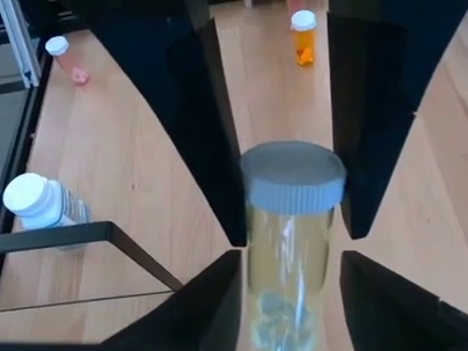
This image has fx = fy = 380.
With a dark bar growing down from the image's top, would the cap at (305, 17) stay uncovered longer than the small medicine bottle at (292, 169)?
no

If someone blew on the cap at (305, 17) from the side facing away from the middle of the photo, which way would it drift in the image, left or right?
left

